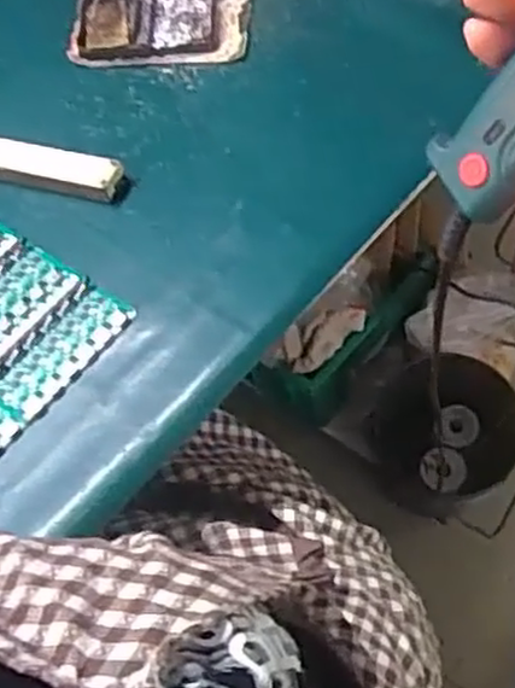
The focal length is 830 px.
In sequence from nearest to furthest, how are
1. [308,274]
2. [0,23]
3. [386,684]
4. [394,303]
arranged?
[386,684] → [308,274] → [0,23] → [394,303]

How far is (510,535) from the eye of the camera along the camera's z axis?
3.625 ft

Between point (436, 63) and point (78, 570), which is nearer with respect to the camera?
point (78, 570)

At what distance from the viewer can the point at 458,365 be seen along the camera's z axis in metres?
1.108

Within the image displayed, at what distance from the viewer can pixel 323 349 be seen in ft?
3.700

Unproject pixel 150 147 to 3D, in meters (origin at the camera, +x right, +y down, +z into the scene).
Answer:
(-0.079, -0.149, 0.661)

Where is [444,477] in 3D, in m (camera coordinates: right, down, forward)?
(0.266, 0.190, 1.143)

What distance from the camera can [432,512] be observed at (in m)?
1.143

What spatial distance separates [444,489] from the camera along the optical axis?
1145 millimetres

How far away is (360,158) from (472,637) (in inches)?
29.83

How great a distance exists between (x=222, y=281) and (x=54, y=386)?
13.0cm

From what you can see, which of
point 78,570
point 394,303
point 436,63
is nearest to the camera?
point 78,570

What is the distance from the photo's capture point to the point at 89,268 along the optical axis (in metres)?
0.615

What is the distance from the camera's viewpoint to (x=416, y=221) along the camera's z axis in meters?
1.177

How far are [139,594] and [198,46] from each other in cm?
51.9

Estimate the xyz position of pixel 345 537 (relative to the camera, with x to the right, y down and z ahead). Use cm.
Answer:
(6.4, 14.0, 58.6)

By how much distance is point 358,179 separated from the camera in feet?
2.018

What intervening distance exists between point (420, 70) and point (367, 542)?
369 mm

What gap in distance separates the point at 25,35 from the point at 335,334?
528 millimetres

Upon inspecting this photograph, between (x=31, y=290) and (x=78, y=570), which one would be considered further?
(x=31, y=290)

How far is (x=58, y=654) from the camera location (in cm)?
25.8

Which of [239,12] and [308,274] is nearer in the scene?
[308,274]

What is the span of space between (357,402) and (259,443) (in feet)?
1.715
